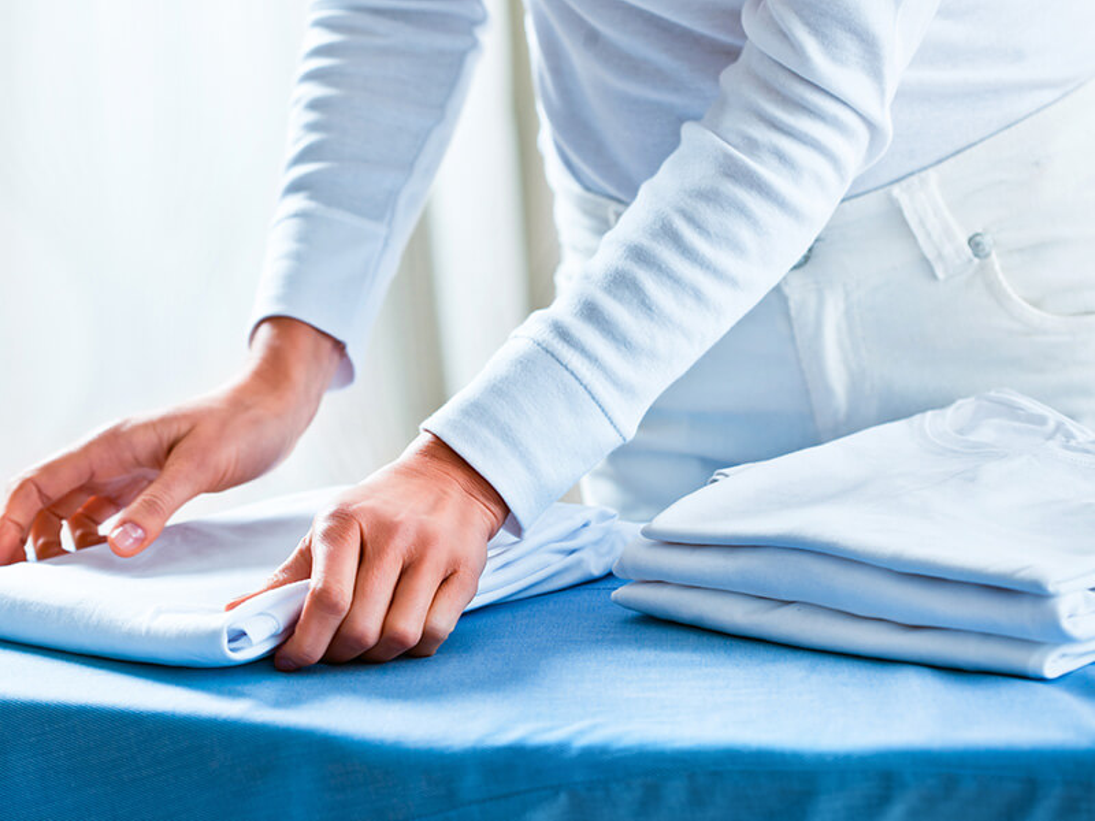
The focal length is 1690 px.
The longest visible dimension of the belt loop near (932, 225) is 0.05 m.
